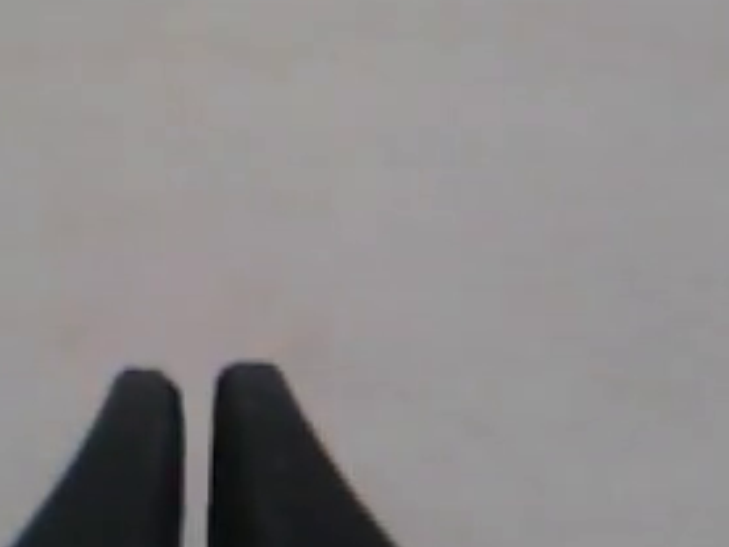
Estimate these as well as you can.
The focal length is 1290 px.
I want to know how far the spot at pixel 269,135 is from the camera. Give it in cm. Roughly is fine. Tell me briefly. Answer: I'd say 36 cm.
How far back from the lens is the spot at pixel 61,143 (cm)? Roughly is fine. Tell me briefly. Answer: Close to 36 cm.
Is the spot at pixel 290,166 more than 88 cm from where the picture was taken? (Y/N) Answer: N.
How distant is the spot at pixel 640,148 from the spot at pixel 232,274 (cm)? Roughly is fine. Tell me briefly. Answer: roughly 11 cm
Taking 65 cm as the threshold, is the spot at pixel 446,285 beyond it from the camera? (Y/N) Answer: N.
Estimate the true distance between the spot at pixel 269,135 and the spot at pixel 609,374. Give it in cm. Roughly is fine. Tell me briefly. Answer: Estimated: 11 cm.
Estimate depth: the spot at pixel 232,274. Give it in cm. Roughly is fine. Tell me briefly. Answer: Roughly 35 cm from the viewpoint.
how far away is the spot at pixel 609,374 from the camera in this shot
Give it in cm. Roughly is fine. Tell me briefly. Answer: Somewhere near 34 cm.
